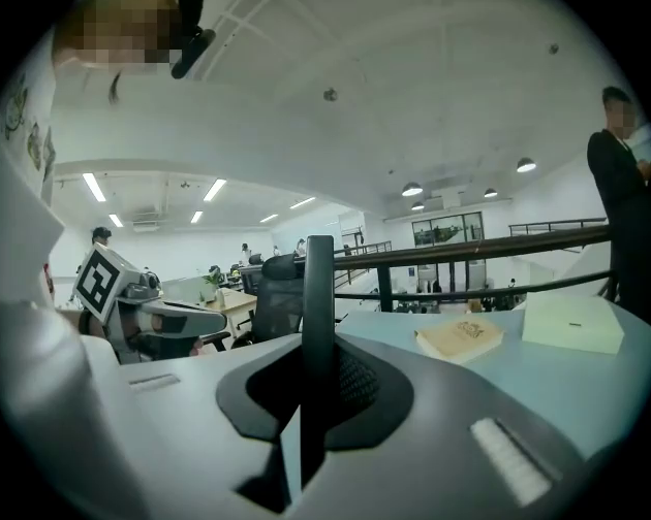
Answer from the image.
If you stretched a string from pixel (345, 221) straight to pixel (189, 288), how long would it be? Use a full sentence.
The estimated distance from pixel (189, 288) to pixel (345, 221) is 16.1 feet.
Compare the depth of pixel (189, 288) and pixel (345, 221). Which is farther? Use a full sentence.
In this photo, of pixel (189, 288) and pixel (345, 221), the more distant one is pixel (345, 221).
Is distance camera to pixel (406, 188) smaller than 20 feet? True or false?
true
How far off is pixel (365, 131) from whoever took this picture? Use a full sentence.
The depth of pixel (365, 131) is 7.7 feet.
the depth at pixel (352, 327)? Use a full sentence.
Along the camera's viewing axis, pixel (352, 327) is 1.9 feet out.
